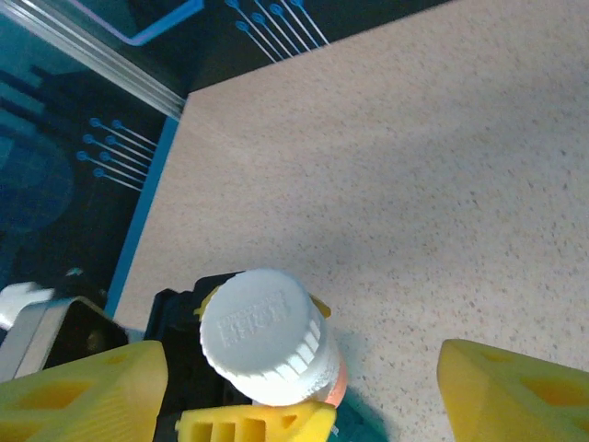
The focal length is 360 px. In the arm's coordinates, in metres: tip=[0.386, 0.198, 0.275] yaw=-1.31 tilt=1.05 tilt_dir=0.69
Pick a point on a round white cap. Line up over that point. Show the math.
Round white cap: pixel (260, 326)
Spot straight below the gripper: (496, 383)
Gap right in the picture ≈ -0.026 m
Gap up in the picture ≈ 0.013 m
Picture right, in the arm's axes = (cos(yaw), sin(yaw)) = (cos(-1.31), sin(-1.31)) = (0.258, -0.966)
Picture up, in the arm's axes = (-sin(yaw), cos(yaw)) = (0.966, 0.258)
Move = gap right · picture right + gap up · picture up = -0.026 · (0.258, -0.966) + 0.013 · (0.966, 0.258) = (0.006, 0.028) m
Goal = tip + move = (0.386, 0.198) + (0.006, 0.028) = (0.392, 0.226) m
Length of the move = √(0.006² + 0.028²) = 0.029 m
Lined up to begin with (within 0.02 m)? 0.029 ≥ 0.02, so no
